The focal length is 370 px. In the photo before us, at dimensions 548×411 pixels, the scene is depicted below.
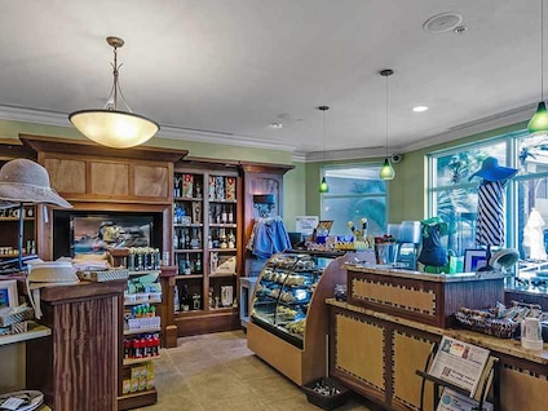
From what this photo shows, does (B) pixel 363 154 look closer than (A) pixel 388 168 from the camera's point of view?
No

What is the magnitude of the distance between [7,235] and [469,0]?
5.43m

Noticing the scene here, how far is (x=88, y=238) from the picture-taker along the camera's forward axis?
474 cm

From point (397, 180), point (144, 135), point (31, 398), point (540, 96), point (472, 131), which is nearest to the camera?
point (31, 398)

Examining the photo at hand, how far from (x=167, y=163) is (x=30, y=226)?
6.31 ft

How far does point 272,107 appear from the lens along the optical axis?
15.7ft

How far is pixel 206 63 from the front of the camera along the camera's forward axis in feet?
11.5

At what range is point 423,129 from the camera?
5857 mm

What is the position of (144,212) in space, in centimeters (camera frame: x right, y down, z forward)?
(-183, 11, 512)

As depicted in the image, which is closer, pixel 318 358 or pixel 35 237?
pixel 318 358

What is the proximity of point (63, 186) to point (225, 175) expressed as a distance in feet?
7.69

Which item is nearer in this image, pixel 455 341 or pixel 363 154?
pixel 455 341

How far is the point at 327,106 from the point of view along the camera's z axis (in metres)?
4.76

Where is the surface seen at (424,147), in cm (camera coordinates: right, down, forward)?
(254, -96, 642)

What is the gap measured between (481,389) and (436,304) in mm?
610

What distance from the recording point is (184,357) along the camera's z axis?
14.8 ft

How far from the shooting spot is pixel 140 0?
254cm

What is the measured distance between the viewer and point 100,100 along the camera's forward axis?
175 inches

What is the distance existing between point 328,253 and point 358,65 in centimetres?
185

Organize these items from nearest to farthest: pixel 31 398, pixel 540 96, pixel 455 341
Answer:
pixel 31 398 < pixel 455 341 < pixel 540 96

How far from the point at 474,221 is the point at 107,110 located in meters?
5.22

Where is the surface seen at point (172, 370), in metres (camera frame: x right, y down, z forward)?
(-1.17, 1.89, 4.10)

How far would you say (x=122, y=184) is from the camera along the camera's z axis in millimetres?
4828
